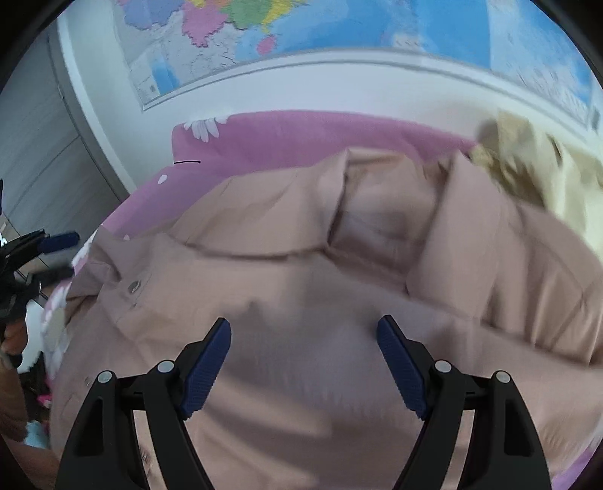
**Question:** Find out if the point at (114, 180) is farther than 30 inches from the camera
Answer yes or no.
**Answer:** Yes

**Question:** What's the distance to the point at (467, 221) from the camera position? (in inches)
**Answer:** 5.0 inches

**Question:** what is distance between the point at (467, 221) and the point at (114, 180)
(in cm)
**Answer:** 152.1 centimeters

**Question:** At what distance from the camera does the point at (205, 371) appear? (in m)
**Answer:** 0.077 meters

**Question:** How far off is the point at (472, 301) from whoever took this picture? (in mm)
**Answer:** 111 millimeters

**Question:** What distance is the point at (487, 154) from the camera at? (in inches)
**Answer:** 6.0 inches

